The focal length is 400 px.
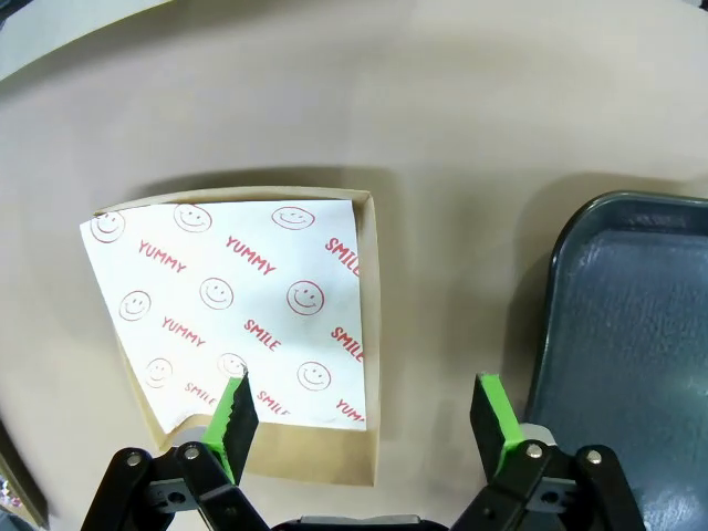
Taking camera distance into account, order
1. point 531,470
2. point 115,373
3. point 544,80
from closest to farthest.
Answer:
point 531,470 < point 544,80 < point 115,373

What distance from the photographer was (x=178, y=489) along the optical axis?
0.083 metres

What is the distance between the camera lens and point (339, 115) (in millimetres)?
159

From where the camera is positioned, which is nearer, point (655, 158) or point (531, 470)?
point (531, 470)

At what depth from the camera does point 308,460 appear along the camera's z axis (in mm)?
195

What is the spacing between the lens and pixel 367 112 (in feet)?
0.515

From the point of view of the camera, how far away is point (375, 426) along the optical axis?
19.3 cm

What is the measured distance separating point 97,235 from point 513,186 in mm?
185

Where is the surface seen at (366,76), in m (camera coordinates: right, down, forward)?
(0.003, -0.082, 0.152)

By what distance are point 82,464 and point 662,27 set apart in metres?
0.512

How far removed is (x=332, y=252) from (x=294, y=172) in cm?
3.9

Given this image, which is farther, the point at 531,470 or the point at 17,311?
the point at 17,311

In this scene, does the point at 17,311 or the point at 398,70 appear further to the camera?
the point at 17,311

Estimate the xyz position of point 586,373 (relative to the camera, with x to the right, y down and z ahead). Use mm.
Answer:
(114, 49, 175)

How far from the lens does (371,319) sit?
0.589 ft

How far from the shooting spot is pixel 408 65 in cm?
14.8

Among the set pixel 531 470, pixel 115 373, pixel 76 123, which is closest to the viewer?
pixel 531 470

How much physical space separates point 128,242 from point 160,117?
62 mm

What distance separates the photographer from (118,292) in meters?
0.167

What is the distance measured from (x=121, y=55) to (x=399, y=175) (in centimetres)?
15.7

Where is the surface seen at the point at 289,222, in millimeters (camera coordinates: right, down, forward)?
(-29, -21, 163)

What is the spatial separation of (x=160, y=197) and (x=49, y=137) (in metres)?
0.114

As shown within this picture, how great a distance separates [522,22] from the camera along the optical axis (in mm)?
135
